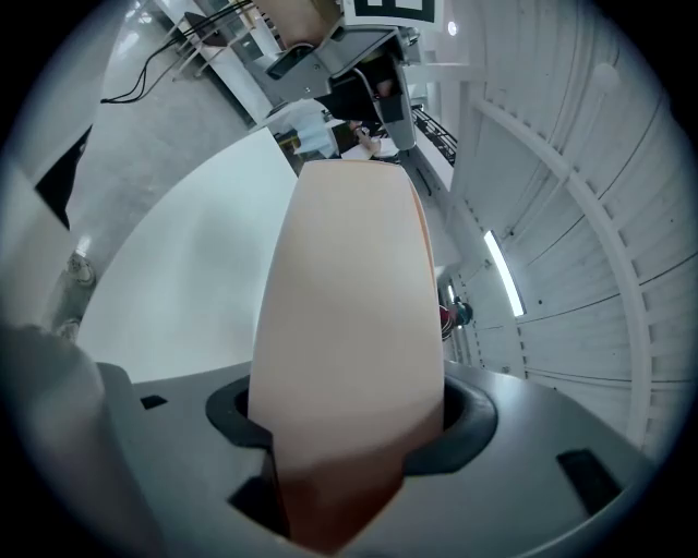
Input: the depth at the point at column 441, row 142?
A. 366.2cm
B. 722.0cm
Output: A.
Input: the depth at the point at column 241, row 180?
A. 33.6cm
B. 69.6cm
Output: A.
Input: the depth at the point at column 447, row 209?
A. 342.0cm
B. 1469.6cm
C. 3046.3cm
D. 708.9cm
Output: A.
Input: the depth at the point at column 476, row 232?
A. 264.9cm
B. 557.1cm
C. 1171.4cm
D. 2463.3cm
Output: A.
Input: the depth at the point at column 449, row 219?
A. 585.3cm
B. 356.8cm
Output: B.
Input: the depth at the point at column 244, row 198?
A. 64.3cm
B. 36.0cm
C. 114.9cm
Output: B.
